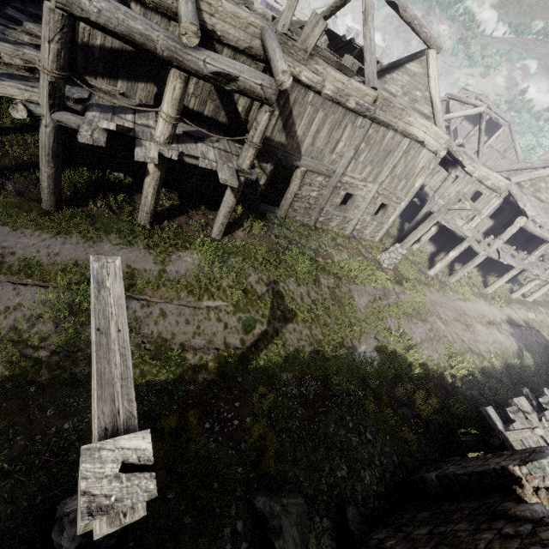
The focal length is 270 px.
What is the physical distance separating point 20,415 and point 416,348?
11400mm

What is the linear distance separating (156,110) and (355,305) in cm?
900

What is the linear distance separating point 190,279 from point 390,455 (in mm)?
7433

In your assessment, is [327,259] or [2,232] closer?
[2,232]

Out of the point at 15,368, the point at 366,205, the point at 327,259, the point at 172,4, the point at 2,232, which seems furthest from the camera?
the point at 366,205

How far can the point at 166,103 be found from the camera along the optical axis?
6.54 metres

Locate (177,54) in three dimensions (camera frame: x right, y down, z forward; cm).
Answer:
(-208, -473, 591)

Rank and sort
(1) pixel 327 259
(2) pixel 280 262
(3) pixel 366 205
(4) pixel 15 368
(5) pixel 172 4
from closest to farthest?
(4) pixel 15 368 < (5) pixel 172 4 < (2) pixel 280 262 < (1) pixel 327 259 < (3) pixel 366 205

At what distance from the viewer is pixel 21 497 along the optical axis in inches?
162

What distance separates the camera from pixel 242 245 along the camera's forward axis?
10.1m

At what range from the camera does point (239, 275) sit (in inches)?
352

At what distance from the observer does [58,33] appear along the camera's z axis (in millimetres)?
5242

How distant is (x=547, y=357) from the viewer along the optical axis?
17297mm

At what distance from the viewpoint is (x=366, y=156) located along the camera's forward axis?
38.8 ft

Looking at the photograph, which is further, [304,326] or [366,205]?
[366,205]

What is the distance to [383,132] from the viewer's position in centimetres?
1127

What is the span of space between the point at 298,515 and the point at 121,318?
240 inches

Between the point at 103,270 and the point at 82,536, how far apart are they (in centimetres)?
376

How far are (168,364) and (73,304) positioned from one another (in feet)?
8.17

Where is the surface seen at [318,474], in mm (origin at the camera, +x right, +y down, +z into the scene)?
(1017, 4609, 6316)

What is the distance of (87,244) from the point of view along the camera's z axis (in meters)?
7.10

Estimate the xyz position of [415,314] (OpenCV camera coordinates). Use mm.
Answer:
(6526, 1845, 12695)

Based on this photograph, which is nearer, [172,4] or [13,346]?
[13,346]
